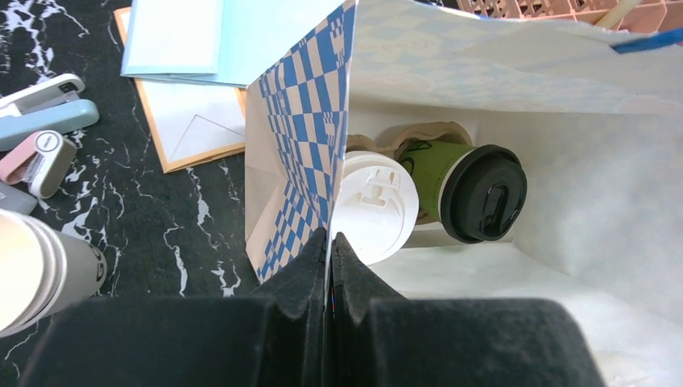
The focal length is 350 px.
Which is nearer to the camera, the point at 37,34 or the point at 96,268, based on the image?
the point at 96,268

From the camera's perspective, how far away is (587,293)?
0.279m

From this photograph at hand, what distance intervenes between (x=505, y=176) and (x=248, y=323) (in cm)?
29.5

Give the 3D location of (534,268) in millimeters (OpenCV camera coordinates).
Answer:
(182, 66, 316)

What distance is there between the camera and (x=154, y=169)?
15.15 inches

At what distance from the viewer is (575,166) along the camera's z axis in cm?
30.3

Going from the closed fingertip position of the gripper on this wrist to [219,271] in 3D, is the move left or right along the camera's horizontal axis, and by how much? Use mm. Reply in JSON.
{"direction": "left", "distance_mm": 124}

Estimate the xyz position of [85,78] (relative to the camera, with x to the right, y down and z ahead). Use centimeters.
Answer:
(-28.1, -13.3, 38.8)

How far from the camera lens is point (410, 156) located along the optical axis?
1.080ft

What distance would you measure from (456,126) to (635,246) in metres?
0.171

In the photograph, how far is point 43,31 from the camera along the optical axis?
0.388m

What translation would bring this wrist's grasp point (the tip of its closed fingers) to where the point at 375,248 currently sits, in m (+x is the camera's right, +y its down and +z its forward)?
(0.033, 0.022, 0.116)

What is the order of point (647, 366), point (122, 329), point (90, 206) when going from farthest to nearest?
point (90, 206) → point (647, 366) → point (122, 329)

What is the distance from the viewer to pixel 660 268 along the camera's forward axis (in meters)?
0.255

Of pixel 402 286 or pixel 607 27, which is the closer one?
pixel 402 286

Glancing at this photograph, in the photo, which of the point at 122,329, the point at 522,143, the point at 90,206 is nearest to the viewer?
the point at 122,329

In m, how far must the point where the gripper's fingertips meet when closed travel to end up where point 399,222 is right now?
0.126

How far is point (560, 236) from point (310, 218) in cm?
26.6

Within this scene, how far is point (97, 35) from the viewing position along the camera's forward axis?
0.400 m

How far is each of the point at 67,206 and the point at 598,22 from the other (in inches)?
27.26

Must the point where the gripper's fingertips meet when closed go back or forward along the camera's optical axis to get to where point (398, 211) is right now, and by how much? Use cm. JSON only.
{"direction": "forward", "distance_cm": 11.2}

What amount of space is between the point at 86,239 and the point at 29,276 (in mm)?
151

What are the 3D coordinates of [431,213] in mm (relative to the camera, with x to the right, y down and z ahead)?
(84, 14, 303)

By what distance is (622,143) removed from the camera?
271mm

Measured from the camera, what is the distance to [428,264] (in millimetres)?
311

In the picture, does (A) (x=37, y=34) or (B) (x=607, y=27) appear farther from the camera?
(B) (x=607, y=27)

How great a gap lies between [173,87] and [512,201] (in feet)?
1.239
